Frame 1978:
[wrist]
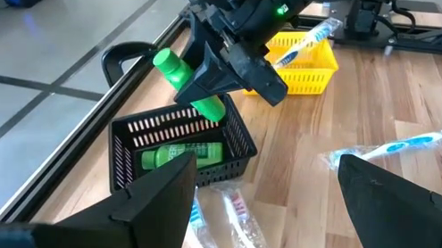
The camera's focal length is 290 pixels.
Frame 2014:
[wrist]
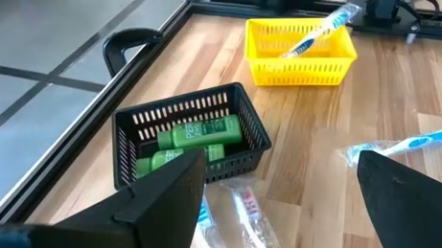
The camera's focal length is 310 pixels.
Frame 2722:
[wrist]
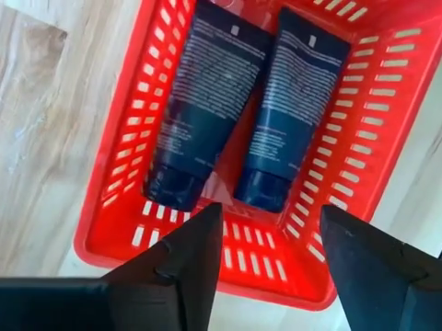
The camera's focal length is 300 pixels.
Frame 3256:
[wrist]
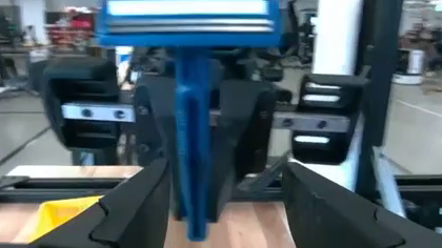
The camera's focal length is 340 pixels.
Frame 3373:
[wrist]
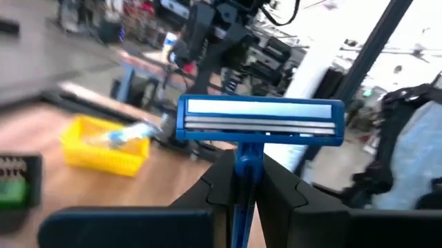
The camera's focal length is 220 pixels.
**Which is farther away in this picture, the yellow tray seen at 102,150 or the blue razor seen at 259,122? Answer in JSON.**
{"answer": "yellow tray"}

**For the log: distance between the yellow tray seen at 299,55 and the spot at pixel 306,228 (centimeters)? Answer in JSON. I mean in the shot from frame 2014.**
{"answer_cm": 25.7}

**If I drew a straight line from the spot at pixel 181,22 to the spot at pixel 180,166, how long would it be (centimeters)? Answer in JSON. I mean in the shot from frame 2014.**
{"answer_cm": 56.2}

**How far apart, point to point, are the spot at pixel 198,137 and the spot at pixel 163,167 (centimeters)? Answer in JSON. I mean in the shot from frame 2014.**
{"answer_cm": 28.0}

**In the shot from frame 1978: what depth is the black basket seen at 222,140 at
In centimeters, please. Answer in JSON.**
{"answer_cm": 39.9}

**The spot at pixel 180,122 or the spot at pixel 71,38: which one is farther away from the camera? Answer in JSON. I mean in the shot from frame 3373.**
{"answer": "spot at pixel 71,38"}

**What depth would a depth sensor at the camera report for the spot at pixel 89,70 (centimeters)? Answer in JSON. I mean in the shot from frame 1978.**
{"answer_cm": 220.1}

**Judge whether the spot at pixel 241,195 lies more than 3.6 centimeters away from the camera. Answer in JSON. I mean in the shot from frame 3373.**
{"answer": true}

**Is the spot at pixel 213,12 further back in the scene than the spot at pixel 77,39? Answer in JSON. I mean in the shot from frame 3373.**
{"answer": false}

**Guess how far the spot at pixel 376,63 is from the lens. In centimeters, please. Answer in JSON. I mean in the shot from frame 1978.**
{"answer_cm": 50.6}

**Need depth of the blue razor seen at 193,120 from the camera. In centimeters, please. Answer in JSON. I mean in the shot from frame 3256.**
{"answer_cm": 10.9}

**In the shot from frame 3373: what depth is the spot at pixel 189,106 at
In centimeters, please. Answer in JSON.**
{"answer_cm": 7.6}

